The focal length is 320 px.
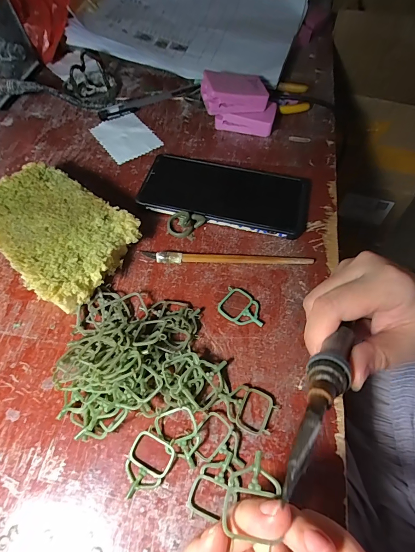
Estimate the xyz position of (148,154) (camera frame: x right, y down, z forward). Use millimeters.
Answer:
(-69, -142, 374)

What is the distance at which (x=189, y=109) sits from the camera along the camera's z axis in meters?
0.42

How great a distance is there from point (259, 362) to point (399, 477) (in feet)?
0.51

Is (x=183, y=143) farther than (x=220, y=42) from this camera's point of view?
No

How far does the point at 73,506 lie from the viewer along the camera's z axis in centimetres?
19.8

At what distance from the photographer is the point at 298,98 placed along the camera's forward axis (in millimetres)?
417

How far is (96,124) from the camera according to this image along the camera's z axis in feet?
1.32

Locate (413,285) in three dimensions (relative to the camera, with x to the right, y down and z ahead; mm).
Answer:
(127, 6, 198)

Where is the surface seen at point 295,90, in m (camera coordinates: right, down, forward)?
(0.117, -0.247, 0.425)

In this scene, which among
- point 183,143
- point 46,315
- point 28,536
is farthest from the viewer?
point 183,143

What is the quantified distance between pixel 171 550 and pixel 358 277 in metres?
0.20

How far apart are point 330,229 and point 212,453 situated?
226 mm

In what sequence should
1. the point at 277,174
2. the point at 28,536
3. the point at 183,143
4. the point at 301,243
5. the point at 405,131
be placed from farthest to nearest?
the point at 405,131 > the point at 183,143 > the point at 277,174 > the point at 301,243 > the point at 28,536

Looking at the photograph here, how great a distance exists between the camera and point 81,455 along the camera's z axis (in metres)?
0.21

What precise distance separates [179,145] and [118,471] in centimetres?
33.4

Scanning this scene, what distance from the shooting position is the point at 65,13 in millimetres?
433

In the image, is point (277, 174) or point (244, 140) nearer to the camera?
point (277, 174)

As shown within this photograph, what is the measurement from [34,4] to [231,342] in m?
0.52

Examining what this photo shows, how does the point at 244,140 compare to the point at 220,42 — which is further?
the point at 220,42

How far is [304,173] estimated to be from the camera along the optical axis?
0.36 m

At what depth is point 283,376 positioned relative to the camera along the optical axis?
240 mm

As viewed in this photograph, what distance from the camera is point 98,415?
0.683 feet

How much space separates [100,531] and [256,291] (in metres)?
0.20
